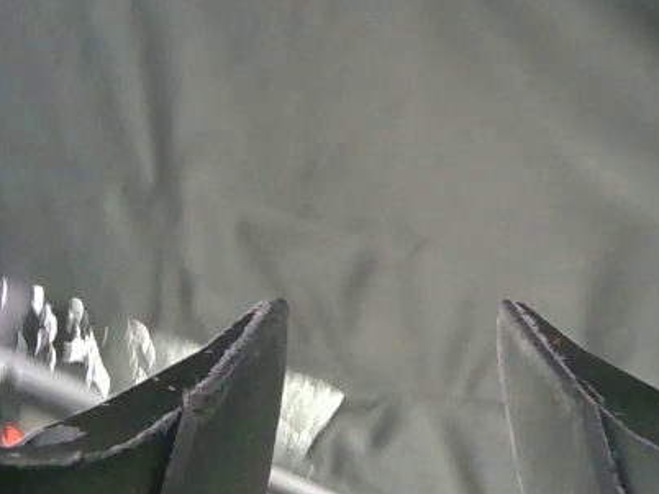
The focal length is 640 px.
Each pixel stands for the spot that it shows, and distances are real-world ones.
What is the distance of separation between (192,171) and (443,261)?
0.139 meters

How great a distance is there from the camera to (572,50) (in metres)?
0.226

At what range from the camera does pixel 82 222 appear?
40.0 centimetres

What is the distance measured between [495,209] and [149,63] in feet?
0.591

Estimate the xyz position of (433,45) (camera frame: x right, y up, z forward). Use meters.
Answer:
(0.041, 0.080, 0.250)

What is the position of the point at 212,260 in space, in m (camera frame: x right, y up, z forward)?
(-0.064, -0.007, 0.367)

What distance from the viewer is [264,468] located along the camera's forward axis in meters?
0.127

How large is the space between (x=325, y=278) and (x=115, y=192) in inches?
5.23

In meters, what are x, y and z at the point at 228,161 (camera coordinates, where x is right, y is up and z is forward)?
(-0.050, 0.043, 0.326)

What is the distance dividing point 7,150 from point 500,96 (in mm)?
298

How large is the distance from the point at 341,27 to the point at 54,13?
0.157 m

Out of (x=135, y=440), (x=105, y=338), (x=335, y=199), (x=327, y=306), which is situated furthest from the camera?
(x=105, y=338)

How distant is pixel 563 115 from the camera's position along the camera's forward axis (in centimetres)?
24.0

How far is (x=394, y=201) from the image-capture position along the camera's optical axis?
11.56 inches

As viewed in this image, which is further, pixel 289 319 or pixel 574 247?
pixel 289 319

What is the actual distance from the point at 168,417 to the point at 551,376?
0.056 metres

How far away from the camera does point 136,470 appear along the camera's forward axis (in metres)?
0.067

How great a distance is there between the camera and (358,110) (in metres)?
0.279

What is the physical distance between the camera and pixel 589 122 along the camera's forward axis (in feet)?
0.775

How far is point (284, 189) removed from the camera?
0.319 meters

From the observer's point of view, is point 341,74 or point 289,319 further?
point 289,319

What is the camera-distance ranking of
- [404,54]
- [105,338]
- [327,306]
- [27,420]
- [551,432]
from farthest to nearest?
[27,420] > [105,338] > [327,306] > [404,54] > [551,432]
